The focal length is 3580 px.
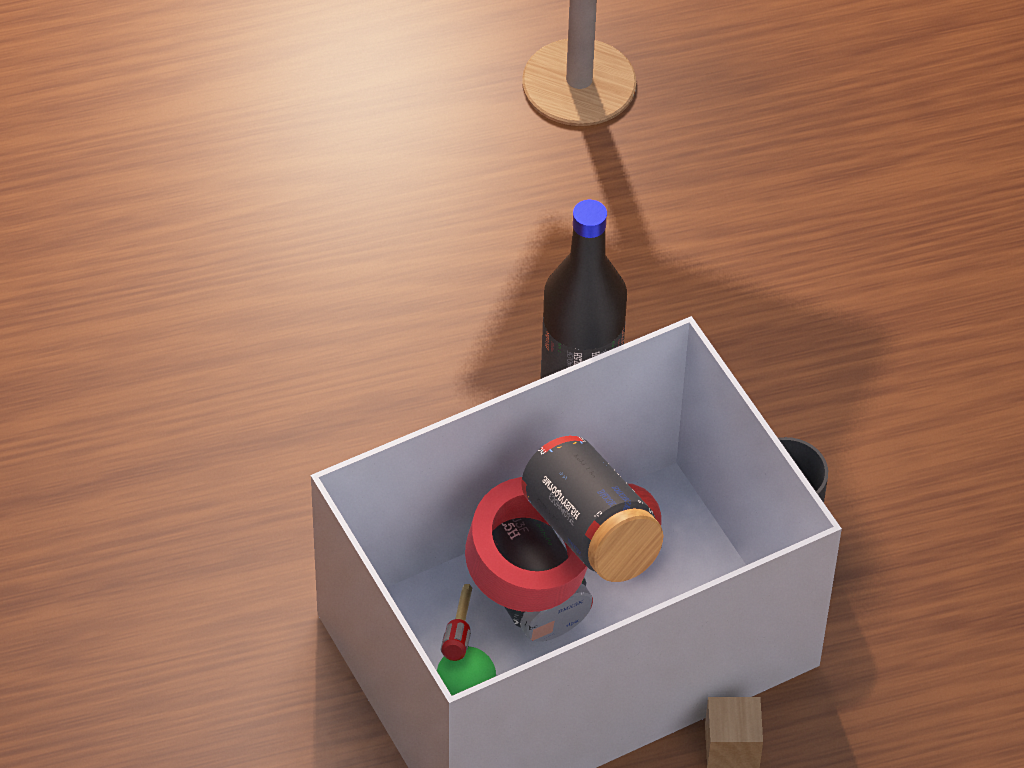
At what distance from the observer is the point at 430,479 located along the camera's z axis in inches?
125.76

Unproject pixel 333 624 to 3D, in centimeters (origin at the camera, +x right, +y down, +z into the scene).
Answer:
(-16.1, 21.7, 323.7)

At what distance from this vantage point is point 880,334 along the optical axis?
3484mm

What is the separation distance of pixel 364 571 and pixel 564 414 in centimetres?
27.3

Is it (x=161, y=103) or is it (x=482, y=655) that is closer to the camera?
(x=482, y=655)

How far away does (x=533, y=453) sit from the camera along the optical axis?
324.7cm

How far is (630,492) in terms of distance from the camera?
309.6 centimetres

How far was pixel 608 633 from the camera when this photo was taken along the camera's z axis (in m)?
3.014

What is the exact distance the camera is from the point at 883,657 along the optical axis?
10.703 ft

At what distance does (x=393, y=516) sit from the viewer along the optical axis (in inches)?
126.37

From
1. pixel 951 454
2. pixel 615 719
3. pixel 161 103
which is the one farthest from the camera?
pixel 161 103

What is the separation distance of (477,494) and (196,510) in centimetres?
28.0

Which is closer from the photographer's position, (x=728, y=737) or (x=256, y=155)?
(x=728, y=737)

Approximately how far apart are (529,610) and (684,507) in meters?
0.236

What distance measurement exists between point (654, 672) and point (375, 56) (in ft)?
2.848

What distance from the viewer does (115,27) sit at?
145.95 inches

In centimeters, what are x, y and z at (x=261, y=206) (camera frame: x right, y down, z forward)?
(-24.9, -17.7, 356.7)

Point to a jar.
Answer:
(592, 509)
